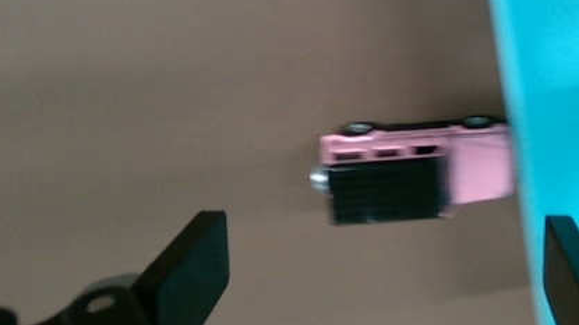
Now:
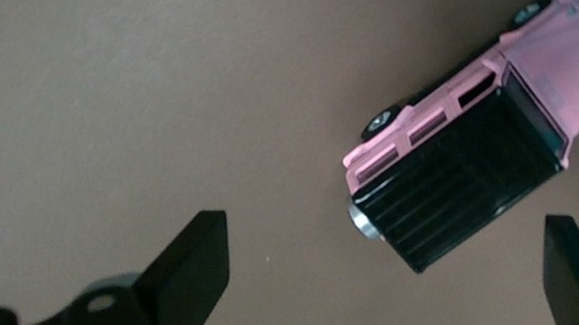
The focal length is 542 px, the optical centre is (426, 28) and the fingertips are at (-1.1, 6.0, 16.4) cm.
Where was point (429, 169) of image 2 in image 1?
[374, 176]
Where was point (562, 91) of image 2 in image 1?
[469, 176]
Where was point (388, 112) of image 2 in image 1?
[368, 125]
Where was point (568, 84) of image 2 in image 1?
[474, 174]
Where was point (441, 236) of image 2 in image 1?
[359, 213]
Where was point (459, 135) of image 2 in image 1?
[402, 169]
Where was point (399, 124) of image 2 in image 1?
[371, 139]
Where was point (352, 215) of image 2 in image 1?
[312, 171]
